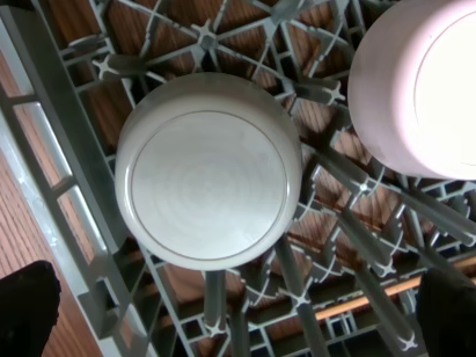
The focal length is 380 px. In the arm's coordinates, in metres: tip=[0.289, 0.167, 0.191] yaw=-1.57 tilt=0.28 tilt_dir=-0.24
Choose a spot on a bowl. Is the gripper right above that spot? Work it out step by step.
Bowl: pixel (206, 176)
Going straight down, the gripper lands at: (225, 179)
Error right in the image ≈ -0.010 m
Error up in the image ≈ 0.001 m
Image right, in the arm's axes = (cos(yaw), sin(yaw)) = (cos(-1.57), sin(-1.57)) = (0.001, -1.000)
Image up, in the arm's axes = (-sin(yaw), cos(yaw)) = (1.000, 0.001)
Move = error right × image right + error up × image up = -0.010 × (0.001, -1.000) + 0.001 × (1.000, 0.001) = (0.001, 0.010) m
New position = tip + move = (0.289, 0.167) + (0.001, 0.010) = (0.290, 0.177) m
Length of the move = √(0.001² + 0.010²) = 0.010 m
Lined up (within 0.02 m)? 0.010 < 0.02, so yes
